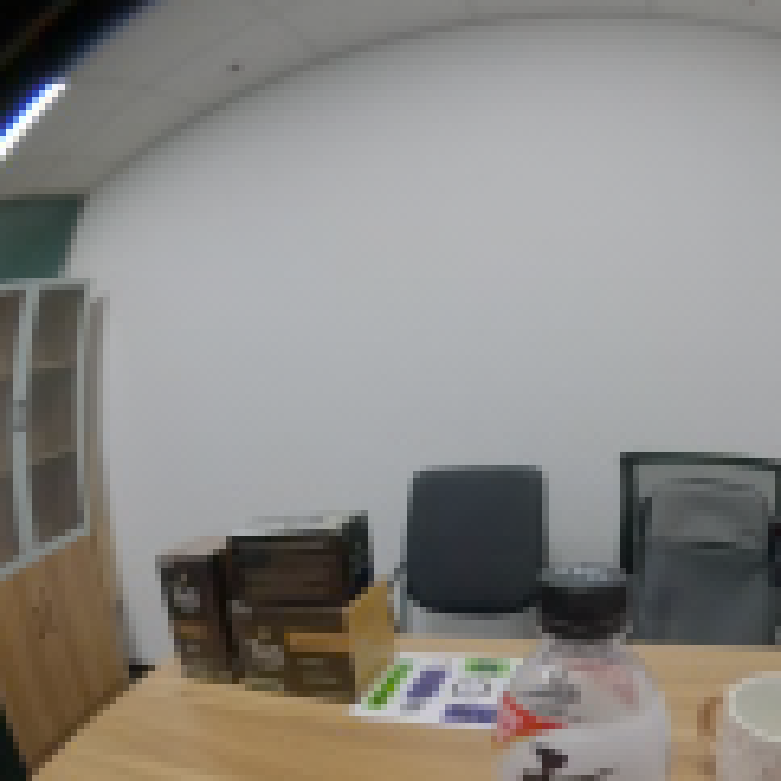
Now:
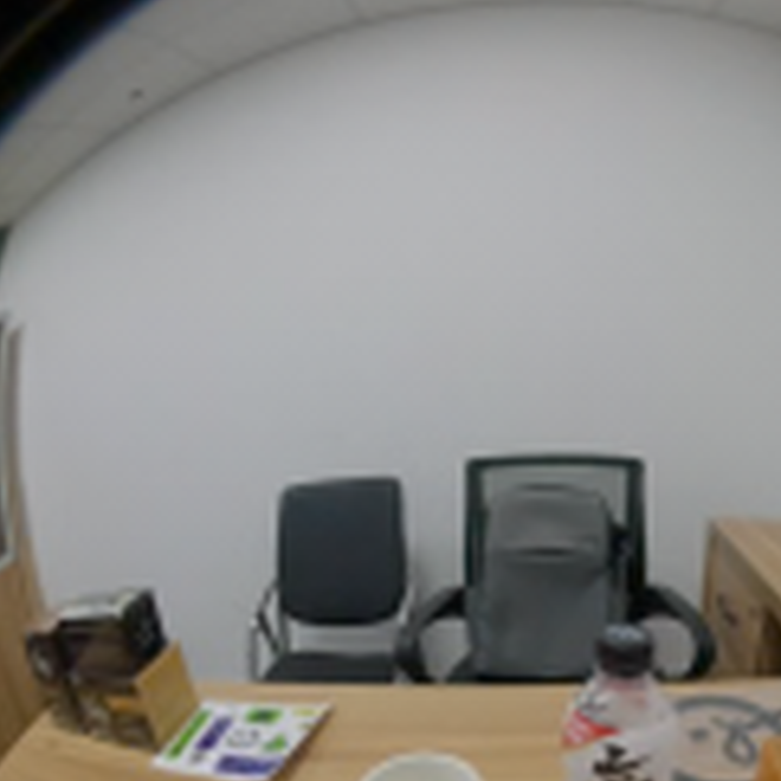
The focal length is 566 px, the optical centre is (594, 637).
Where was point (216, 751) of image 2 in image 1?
[438, 700]
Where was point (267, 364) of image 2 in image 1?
[394, 348]
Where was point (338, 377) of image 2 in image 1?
[472, 366]
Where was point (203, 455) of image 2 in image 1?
[318, 436]
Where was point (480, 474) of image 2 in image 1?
[634, 467]
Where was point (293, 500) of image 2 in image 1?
[425, 485]
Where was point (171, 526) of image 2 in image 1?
[276, 507]
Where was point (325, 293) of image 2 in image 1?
[459, 282]
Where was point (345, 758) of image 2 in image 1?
hidden
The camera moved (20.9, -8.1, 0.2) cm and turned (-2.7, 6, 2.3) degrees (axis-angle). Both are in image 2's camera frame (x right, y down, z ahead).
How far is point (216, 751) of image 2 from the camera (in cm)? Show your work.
Same point in image 1: (438, 700)
Lens distortion: too large to triangulate
Estimated depth ≈ 49.8 cm
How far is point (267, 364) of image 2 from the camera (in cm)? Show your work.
Same point in image 1: (394, 348)
Lens distortion: too large to triangulate
Estimated depth ≈ 135.6 cm
